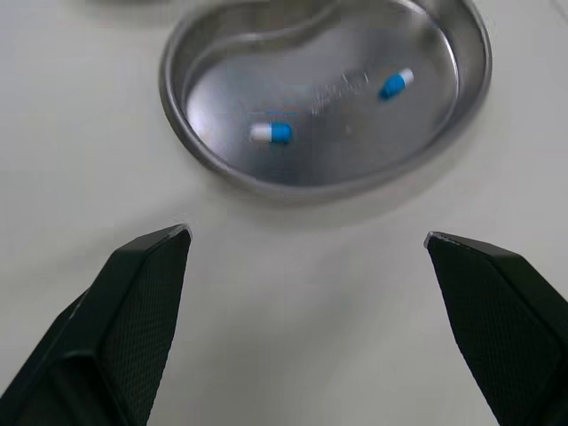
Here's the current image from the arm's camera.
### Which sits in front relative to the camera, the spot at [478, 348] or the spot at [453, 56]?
the spot at [478, 348]

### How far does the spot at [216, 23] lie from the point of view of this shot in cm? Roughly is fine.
About 17 centimeters from the camera.

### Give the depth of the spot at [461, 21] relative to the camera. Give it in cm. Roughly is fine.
Around 19 centimeters.

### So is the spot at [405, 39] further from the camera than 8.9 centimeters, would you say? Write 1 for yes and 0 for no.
1

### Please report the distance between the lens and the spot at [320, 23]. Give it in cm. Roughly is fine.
Roughly 20 centimeters from the viewpoint.

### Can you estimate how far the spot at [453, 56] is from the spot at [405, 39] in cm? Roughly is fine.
approx 3 centimeters

